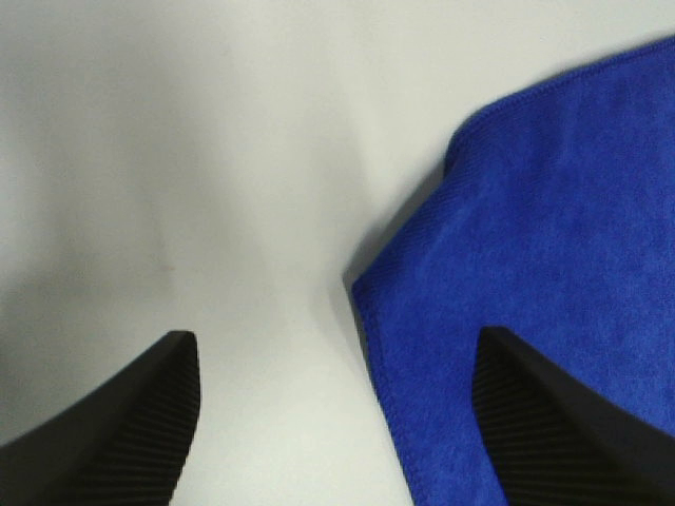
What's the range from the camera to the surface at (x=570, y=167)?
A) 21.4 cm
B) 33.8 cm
A) 21.4 cm

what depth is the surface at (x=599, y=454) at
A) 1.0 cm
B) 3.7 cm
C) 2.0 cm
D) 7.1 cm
D) 7.1 cm

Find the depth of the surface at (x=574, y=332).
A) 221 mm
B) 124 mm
A) 221 mm

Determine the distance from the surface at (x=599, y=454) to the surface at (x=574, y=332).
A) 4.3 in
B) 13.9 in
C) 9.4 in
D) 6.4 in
D) 6.4 in

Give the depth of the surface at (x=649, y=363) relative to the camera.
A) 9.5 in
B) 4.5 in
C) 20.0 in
A) 9.5 in

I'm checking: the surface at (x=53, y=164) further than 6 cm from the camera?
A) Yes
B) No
A) Yes

